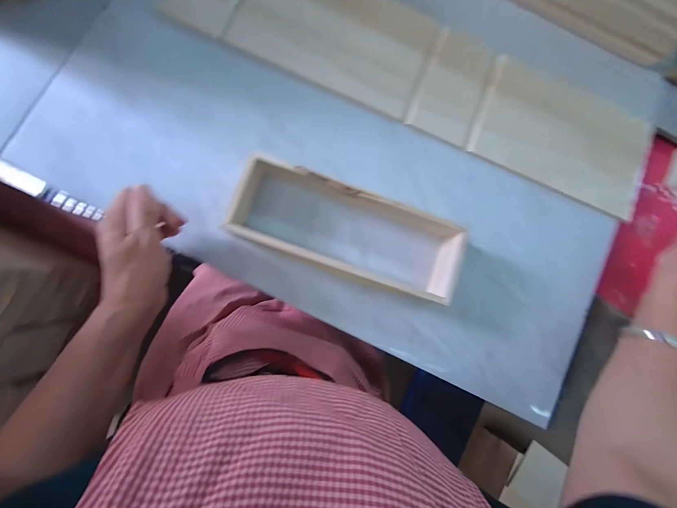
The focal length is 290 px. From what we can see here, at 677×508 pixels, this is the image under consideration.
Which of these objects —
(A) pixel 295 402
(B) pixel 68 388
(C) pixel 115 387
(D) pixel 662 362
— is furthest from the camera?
(D) pixel 662 362

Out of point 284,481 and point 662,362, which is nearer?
point 284,481

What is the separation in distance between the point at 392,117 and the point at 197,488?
0.443m

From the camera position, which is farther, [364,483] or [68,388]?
[68,388]

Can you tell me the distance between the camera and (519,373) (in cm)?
40.7

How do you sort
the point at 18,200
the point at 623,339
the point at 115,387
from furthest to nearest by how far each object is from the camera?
the point at 18,200 > the point at 623,339 > the point at 115,387

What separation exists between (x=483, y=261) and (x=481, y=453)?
47.5cm

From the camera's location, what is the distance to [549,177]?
432 mm

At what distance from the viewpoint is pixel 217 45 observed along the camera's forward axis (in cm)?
40.1

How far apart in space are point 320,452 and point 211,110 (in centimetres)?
41.9

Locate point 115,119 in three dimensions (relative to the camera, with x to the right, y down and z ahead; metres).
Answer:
(-0.286, -0.171, 0.369)

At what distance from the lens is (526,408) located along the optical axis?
0.400 meters

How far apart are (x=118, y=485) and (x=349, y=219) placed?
32.3 cm

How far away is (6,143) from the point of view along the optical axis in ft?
1.201

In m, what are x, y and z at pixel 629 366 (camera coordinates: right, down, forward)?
(0.337, 0.130, 0.334)

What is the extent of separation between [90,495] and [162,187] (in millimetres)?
328

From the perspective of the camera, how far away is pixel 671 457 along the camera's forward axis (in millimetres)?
267

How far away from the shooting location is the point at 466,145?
426 millimetres

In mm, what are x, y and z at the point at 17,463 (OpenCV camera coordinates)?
(-234, 153, 211)

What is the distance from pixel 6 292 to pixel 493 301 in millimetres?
679

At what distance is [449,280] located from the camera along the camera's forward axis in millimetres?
354

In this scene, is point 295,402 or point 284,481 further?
point 295,402

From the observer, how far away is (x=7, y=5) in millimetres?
367
